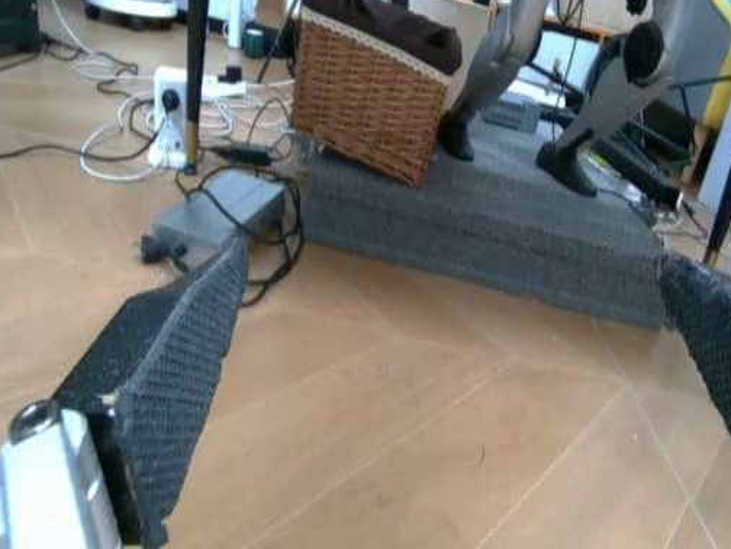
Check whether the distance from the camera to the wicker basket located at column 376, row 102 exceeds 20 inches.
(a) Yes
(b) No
(a)
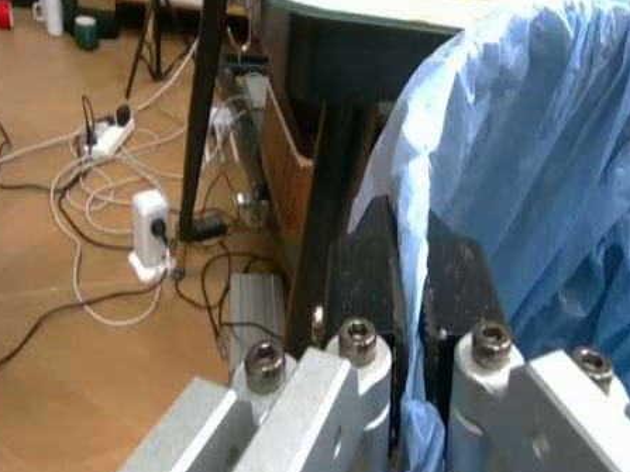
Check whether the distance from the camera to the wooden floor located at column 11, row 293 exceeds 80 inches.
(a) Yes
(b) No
(b)
